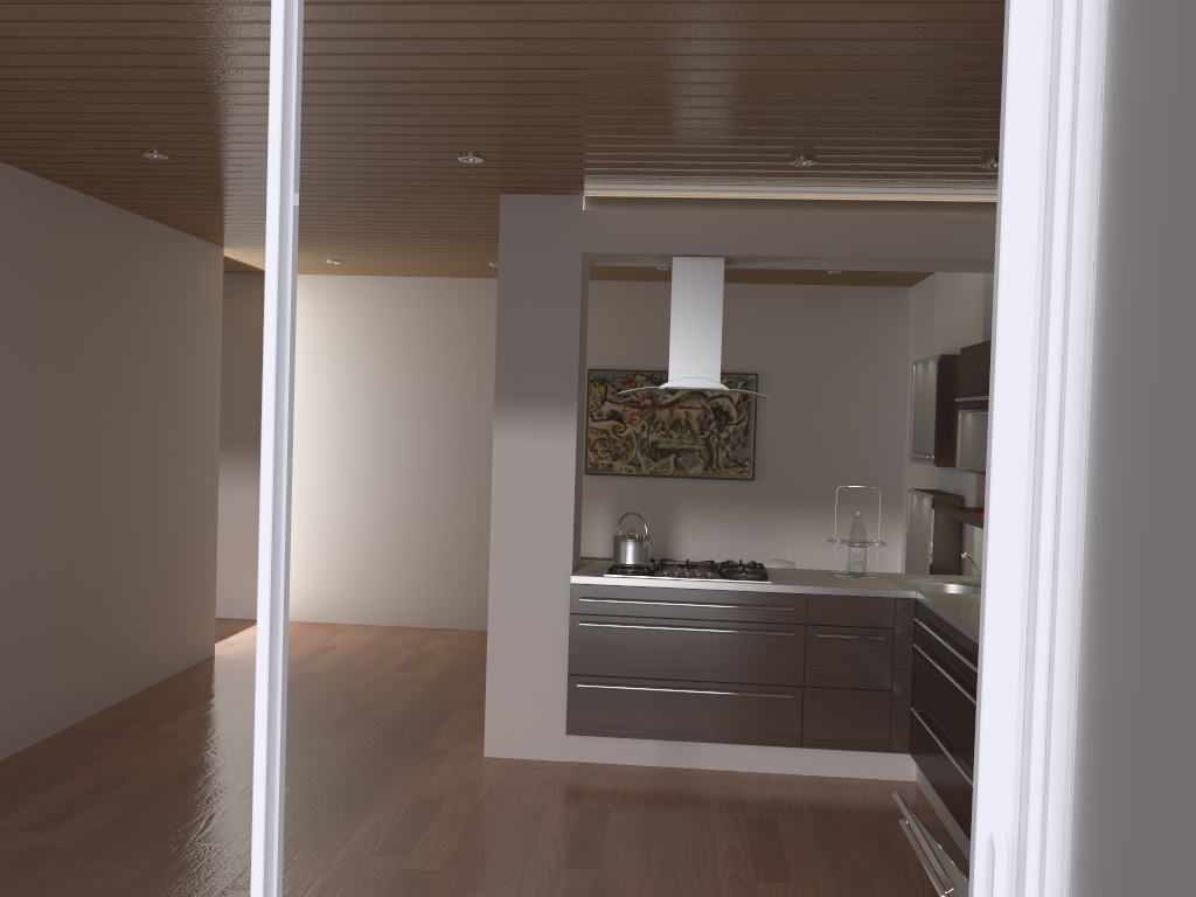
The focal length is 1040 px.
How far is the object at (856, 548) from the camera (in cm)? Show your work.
Edge pixels: (857, 512), (856, 576)
Physical size ≈ 32.0 cm
Size in pixels = √((857 - 856)² + (576 - 512)²) = 64 px
Distance from the camera = focal length · physical size / size in pixels = 1040 · 32.0 / 64 = 520.0 cm
